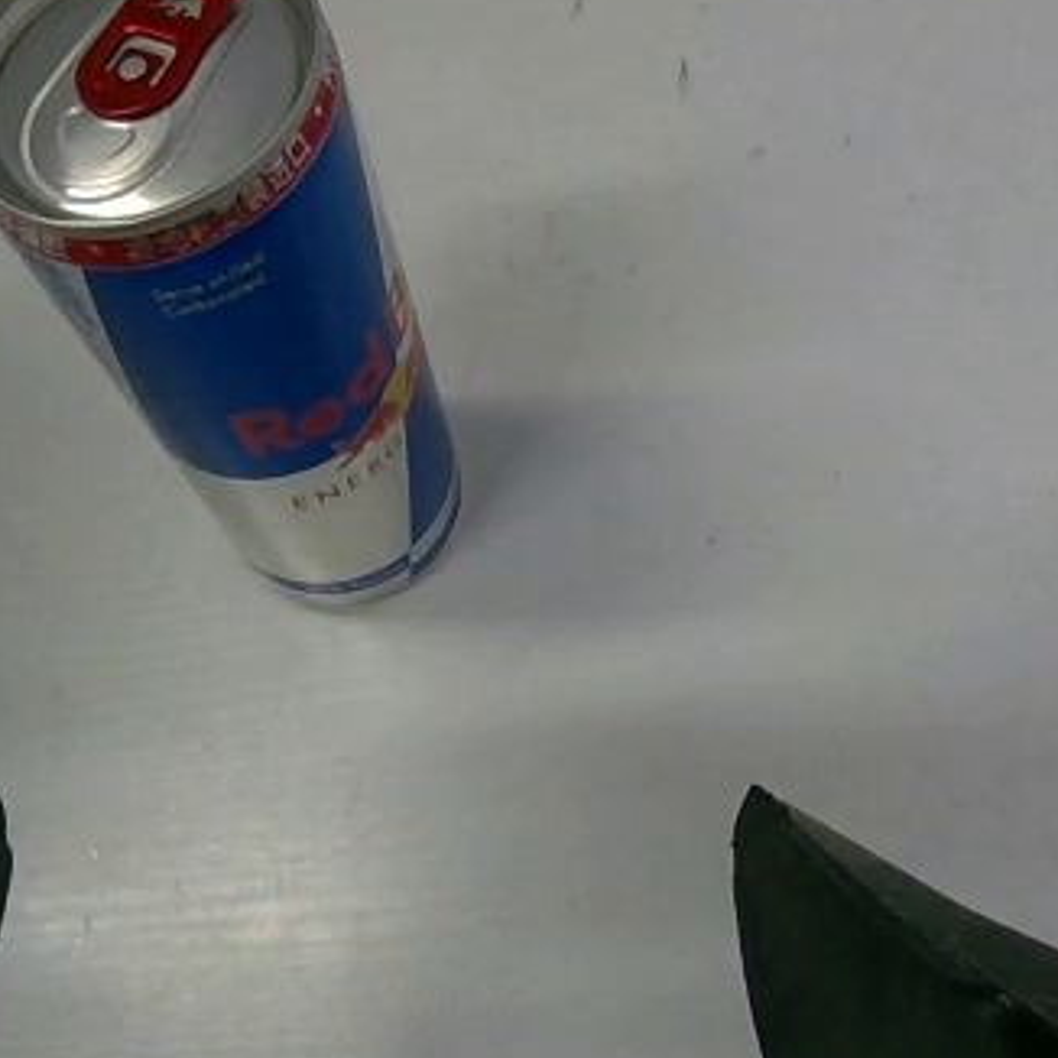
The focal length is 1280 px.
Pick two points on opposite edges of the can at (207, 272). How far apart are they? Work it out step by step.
Physical size ≈ 4.7 cm
Endpoints: (71, 318), (382, 214)
Size in pixels = sqrt((382 - 71)^2 + (318 - 214)^2) = 328 px
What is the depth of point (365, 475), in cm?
23.1
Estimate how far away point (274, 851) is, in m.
0.270
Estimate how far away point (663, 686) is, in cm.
26.6
